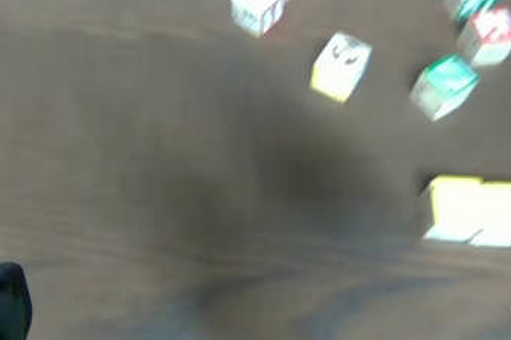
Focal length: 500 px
How far should I advance the hand so its fingertips are level with the plain cube seen at x=444, y=86? (in meters) Just the number.
0.253
Would you say the plain cube seen at x=444, y=86 is left or right of the gripper?
right
